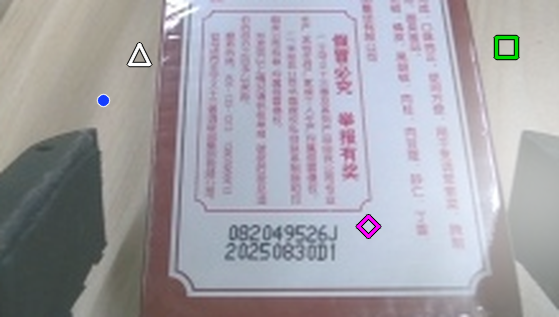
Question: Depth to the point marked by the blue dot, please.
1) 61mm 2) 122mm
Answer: 2) 122mm

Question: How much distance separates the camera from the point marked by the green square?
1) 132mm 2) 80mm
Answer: 1) 132mm

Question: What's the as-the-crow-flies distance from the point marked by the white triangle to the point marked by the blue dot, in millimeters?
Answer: 14mm

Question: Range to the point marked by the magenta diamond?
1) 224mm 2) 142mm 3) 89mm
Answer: 3) 89mm

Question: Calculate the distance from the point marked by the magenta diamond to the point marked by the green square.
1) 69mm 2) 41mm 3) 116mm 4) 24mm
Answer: 1) 69mm

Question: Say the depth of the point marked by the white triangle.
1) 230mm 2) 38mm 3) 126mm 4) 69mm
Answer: 3) 126mm

